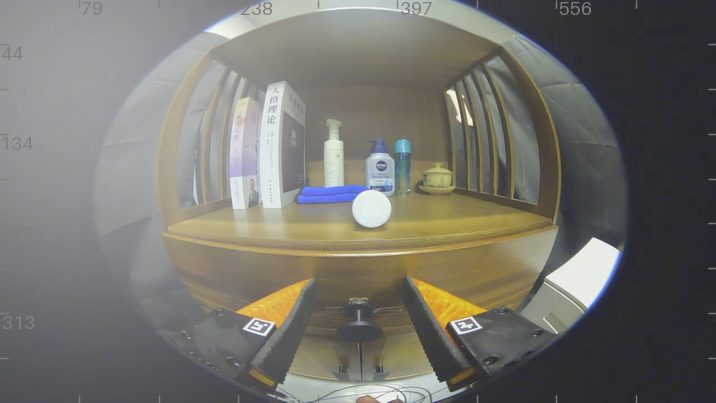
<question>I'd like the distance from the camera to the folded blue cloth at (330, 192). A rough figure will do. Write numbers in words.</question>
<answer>thirty-three centimetres</answer>
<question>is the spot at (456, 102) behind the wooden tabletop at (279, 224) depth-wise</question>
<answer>yep</answer>
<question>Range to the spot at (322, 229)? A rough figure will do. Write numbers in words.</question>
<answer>eighteen centimetres</answer>
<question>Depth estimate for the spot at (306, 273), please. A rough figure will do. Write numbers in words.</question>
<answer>fourteen centimetres</answer>
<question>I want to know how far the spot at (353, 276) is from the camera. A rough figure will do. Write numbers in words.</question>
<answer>fourteen centimetres</answer>
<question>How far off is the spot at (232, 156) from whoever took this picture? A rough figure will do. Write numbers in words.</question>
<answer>twenty-five centimetres</answer>
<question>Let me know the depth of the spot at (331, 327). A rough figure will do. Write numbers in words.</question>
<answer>fifteen centimetres</answer>
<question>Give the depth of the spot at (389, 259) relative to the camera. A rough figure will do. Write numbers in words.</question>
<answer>fourteen centimetres</answer>
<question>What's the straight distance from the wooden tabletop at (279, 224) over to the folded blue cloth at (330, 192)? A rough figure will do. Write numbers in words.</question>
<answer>fifteen centimetres</answer>
